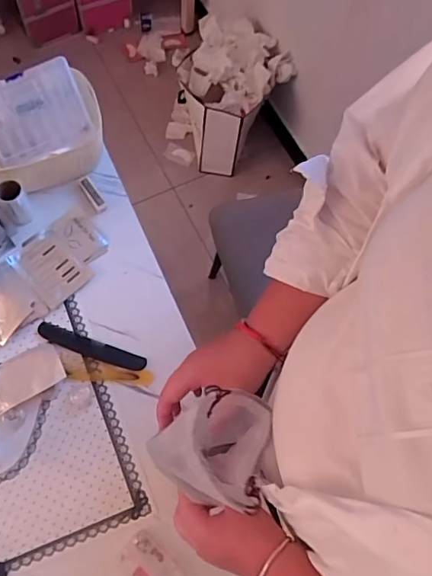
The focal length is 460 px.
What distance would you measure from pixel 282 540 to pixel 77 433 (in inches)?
12.21

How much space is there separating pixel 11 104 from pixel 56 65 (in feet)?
0.289

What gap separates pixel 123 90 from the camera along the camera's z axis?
1.808 m

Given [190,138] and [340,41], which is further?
[190,138]

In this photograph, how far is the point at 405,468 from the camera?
0.243m

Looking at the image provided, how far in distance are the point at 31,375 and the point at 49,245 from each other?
203 millimetres

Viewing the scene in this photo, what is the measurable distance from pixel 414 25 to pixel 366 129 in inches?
49.97

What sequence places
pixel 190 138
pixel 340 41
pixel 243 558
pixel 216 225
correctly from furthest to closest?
pixel 190 138 → pixel 340 41 → pixel 216 225 → pixel 243 558

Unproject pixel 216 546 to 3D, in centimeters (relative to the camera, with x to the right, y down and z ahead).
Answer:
(-0.2, 25.4, 44.6)

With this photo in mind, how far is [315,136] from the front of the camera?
1.626m

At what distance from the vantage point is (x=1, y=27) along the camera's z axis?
181.3 cm

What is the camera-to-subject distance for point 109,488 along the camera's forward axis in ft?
1.935

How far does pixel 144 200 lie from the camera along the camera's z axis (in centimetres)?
158.4

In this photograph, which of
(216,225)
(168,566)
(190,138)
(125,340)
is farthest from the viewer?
(190,138)

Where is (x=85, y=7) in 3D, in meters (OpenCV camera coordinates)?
(-0.494, -1.038, 1.743)

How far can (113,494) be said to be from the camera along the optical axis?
588mm

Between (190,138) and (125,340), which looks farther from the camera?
(190,138)

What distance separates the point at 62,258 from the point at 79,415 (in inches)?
9.39

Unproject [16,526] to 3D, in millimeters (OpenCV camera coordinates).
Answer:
(-259, 307, 563)

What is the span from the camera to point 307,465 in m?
0.375

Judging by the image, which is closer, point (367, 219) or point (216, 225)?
point (367, 219)

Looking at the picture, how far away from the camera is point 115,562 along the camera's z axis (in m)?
0.559

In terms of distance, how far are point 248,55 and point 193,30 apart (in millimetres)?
516
